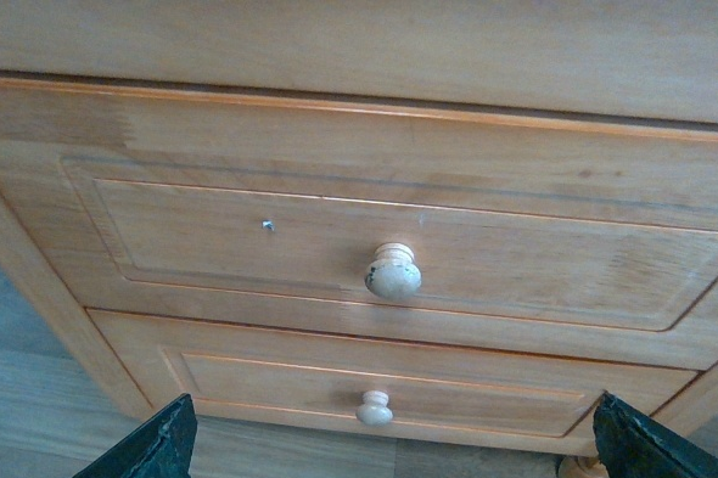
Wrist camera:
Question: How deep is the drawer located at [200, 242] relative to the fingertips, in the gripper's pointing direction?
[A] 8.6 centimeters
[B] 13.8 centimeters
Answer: B

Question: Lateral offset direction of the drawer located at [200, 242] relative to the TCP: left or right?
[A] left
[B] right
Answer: A

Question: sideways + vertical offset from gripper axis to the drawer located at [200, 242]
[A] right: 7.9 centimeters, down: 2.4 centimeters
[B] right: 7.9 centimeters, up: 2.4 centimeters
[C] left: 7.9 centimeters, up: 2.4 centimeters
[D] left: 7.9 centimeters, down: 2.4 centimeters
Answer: D

